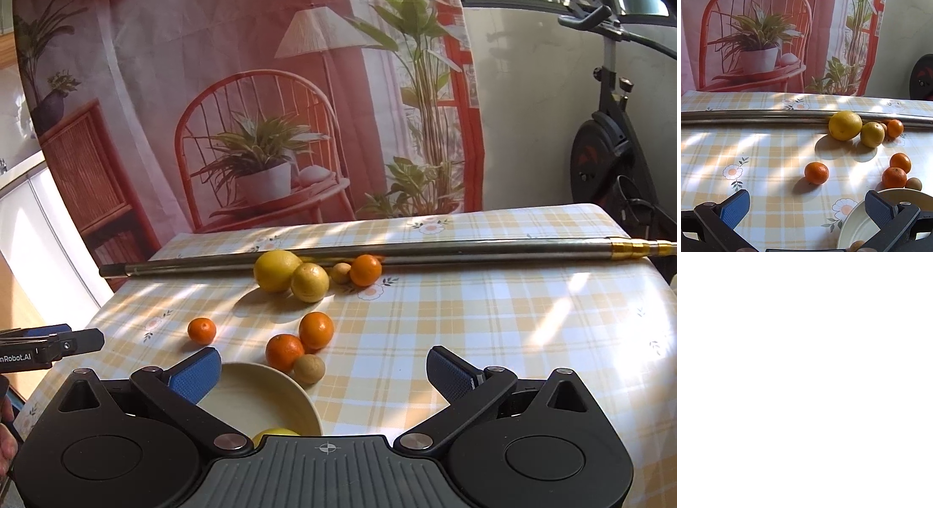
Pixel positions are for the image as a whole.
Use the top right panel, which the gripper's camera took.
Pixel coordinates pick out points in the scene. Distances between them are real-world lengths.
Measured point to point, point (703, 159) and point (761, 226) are 0.152 m apart.
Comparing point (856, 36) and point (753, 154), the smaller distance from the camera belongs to point (753, 154).
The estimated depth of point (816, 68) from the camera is 0.844 m.
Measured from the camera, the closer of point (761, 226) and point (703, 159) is point (761, 226).
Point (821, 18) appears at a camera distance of 0.705 m.
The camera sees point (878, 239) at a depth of 0.062 m.
